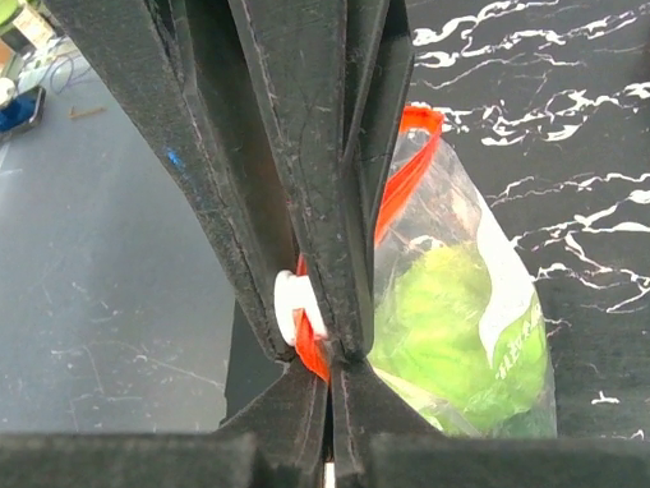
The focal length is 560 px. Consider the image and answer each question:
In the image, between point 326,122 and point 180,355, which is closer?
point 326,122

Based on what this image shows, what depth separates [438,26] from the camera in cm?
58.1

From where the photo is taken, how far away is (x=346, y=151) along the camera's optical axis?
3.85 inches

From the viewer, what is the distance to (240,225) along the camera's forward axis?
0.335 feet

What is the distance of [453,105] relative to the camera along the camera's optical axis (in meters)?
0.520

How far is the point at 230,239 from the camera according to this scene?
0.103 m

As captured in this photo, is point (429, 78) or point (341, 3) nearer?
point (341, 3)

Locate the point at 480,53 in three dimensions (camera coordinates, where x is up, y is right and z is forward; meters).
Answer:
(0.185, 0.152, 0.541)

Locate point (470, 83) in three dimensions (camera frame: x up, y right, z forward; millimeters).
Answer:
(151, 138, 526)

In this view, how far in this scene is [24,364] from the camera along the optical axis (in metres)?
0.547

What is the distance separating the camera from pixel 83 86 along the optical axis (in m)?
0.763

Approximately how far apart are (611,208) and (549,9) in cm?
23.5

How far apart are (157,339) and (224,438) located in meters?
0.497

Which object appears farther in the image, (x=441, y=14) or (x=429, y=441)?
(x=441, y=14)

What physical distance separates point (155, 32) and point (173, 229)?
1.626 feet

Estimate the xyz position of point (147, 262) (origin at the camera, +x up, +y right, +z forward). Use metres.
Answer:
(-0.019, -0.177, 0.556)

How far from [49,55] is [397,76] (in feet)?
2.801

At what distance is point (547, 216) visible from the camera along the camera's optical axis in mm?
429

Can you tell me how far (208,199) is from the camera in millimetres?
100

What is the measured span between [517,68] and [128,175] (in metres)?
0.428

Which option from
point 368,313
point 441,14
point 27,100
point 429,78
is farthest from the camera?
point 27,100

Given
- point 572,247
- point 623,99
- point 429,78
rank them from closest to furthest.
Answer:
point 572,247 → point 623,99 → point 429,78
